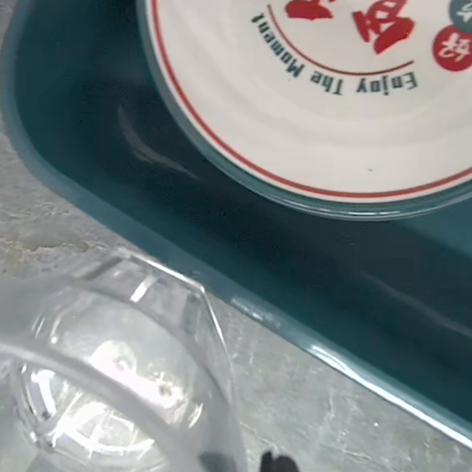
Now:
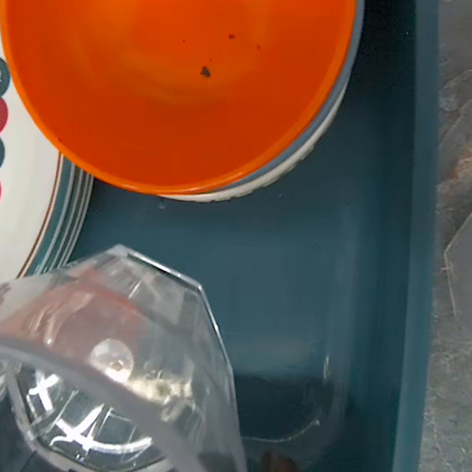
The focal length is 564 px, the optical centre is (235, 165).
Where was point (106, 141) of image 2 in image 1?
out of view
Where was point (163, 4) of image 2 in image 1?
out of view
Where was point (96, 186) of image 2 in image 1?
out of view
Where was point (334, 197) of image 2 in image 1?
out of view
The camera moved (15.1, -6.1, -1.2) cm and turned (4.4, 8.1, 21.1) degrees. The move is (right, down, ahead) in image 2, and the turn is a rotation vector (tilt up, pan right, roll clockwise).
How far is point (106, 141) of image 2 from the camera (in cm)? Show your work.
Match in image 1: out of view, so can't triangulate
Depth ≈ 18.2 cm
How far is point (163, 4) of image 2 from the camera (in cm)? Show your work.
Match in image 1: out of view, so can't triangulate
Depth ≈ 20.2 cm
